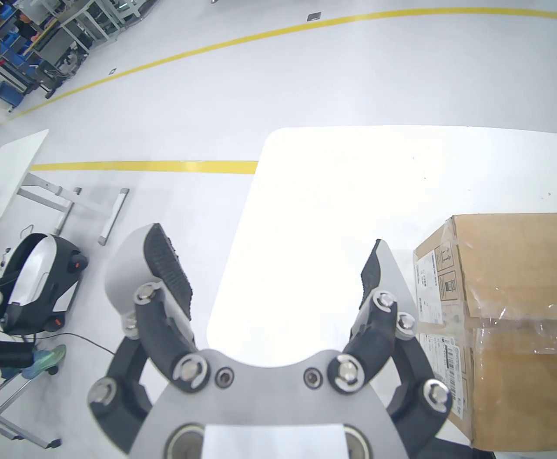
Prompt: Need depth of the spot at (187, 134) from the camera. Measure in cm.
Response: ~167.4 centimetres

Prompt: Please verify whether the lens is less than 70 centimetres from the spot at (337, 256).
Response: yep

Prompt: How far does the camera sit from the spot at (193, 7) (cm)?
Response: ~253.3 centimetres

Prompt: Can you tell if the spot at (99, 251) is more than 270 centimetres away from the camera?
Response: nope

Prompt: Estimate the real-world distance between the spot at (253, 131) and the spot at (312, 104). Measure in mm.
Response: ~448 millimetres

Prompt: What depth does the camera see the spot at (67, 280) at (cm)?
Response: ~135.3 centimetres

